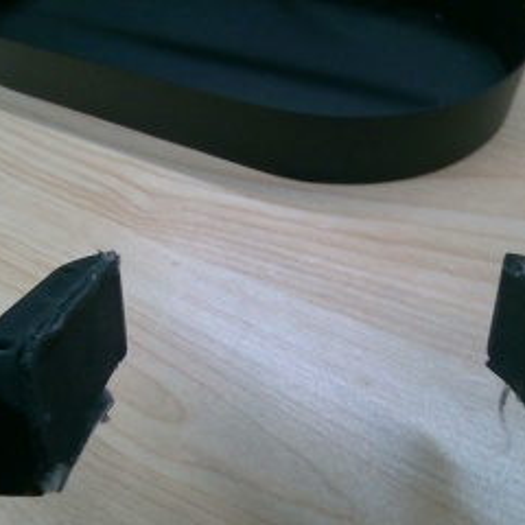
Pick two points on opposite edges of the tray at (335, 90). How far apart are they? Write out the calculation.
Real size ≈ 21.2 cm
Edges: (25, 91), (512, 91)
Size in pixels = 512 - 25 = 487 px
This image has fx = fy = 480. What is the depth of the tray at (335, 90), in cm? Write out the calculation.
Depth = focal length × real size / size in pixels = 480 × 21.2 / 487 = 20.9 cm
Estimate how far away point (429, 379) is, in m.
0.127
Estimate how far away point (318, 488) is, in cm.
11.1
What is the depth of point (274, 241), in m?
0.161
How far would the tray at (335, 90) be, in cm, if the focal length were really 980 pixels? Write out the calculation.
Depth = focal length × real size / size in pixels = 980 × 21.2 / 487 = 42.7 cm
